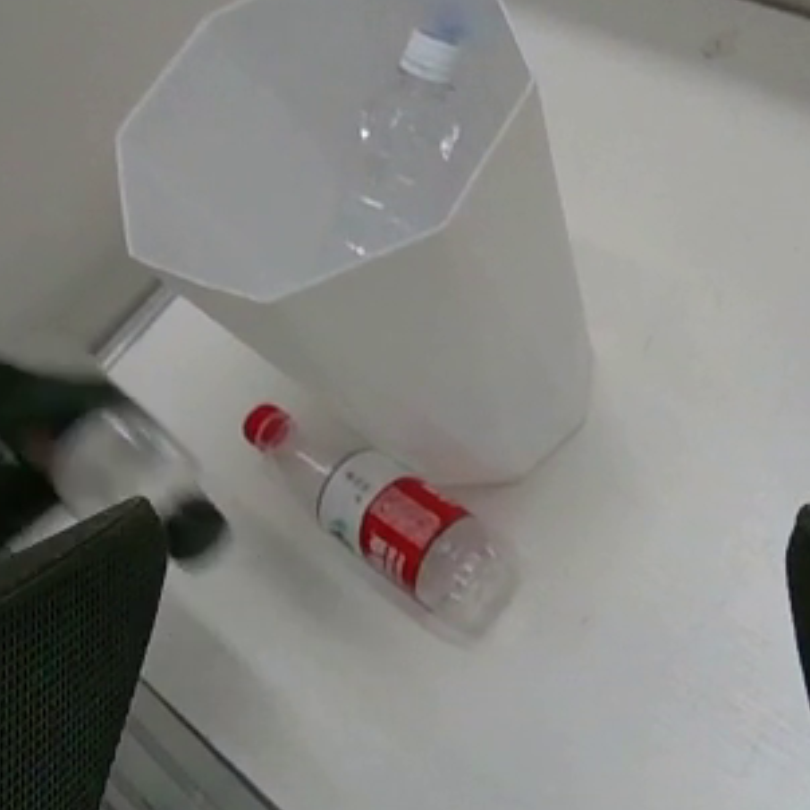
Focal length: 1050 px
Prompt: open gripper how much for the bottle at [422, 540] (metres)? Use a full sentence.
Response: The physical width of the bottle at [422, 540] comes out to 0.058 m.

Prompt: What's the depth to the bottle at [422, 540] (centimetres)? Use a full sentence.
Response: The camera is separated from the bottle at [422, 540] by 63.8 cm.

